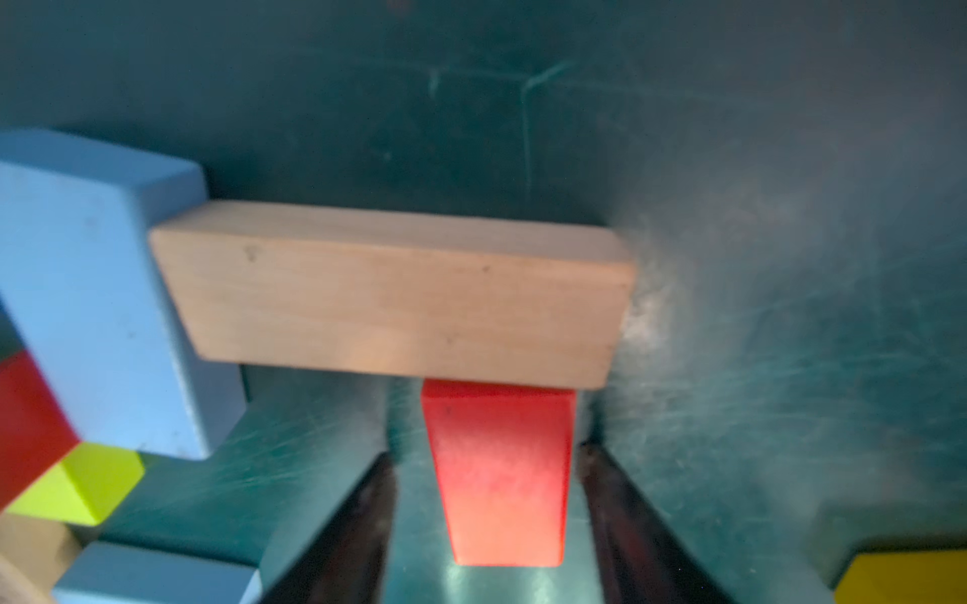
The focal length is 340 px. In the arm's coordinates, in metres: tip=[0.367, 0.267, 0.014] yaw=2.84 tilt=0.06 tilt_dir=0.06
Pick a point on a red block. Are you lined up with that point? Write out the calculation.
Red block: at (497, 470)
Where the gripper would land: (497, 491)
Error right in the image ≈ -0.001 m
Error up in the image ≈ 0.023 m
Image right, in the arm's axes = (cos(yaw), sin(yaw)) = (cos(2.84), sin(2.84)) = (-0.955, 0.297)
Image up, in the arm's axes = (-sin(yaw), cos(yaw)) = (-0.297, -0.955)
Move = error right × image right + error up × image up = -0.001 × (-0.955, 0.297) + 0.023 × (-0.297, -0.955) = (-0.006, -0.022) m
Goal = tip + move = (0.367, 0.267) + (-0.006, -0.022) = (0.361, 0.245) m
Length of the move = √((-0.006)² + (-0.022)²) = 0.023 m
Lined up (within 0.02 m)? 0.023 ≥ 0.02, so no
